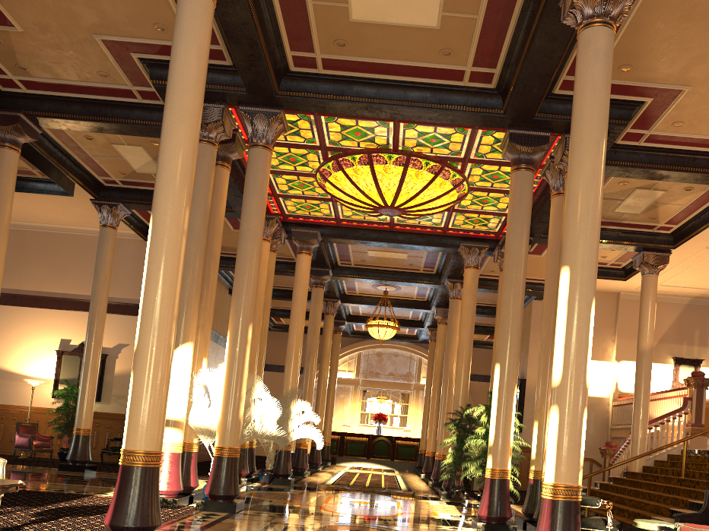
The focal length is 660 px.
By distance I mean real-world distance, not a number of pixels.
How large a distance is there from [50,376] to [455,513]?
12.3 meters

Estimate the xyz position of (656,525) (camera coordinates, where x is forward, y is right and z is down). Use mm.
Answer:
(6342, 3176, 2658)

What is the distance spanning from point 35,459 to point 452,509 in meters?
11.1

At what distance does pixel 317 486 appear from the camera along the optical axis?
577 inches

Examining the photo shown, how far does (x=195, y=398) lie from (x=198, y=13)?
5349 mm

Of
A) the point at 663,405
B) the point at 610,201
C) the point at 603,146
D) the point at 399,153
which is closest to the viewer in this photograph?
the point at 603,146

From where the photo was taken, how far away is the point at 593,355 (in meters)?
19.9

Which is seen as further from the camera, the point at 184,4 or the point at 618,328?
the point at 618,328

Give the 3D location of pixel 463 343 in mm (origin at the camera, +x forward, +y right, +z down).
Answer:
(15078, 2527, 1777)

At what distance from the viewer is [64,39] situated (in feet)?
32.4

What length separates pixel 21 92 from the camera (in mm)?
11436

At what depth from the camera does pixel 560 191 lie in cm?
1088

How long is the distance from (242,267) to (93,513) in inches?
154

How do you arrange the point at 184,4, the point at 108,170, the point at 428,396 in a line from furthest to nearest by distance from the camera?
1. the point at 428,396
2. the point at 108,170
3. the point at 184,4

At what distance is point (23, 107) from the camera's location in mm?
11574

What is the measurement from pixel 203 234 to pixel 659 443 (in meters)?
10.7

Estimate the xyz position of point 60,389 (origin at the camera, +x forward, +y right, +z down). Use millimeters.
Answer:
(17923, -7840, 3326)

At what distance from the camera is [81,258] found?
18903 millimetres

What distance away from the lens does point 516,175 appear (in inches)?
399

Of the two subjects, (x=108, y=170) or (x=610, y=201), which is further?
(x=108, y=170)

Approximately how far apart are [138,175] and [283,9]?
696cm

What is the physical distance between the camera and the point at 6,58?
10.5 m

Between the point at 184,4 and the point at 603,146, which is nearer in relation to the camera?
the point at 603,146
